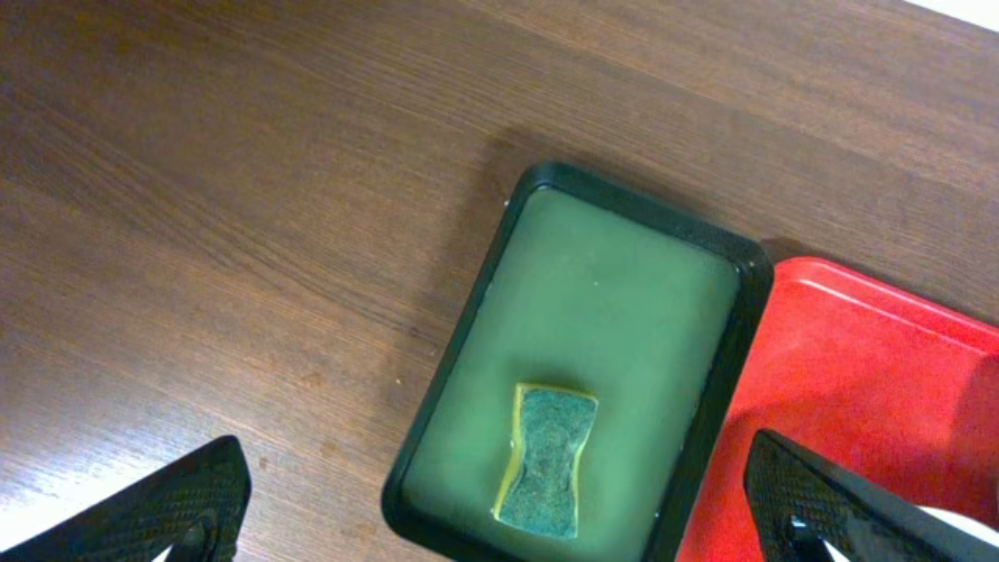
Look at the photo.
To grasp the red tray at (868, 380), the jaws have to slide right.
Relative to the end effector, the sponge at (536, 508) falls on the right.
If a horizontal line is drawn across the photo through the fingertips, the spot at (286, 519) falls below it.
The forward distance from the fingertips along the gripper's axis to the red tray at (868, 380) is 0.23 m.
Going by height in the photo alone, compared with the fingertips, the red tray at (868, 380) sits higher.
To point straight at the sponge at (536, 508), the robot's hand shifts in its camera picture down.
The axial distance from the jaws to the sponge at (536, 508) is 0.16 m.
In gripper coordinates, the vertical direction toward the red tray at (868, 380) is down.
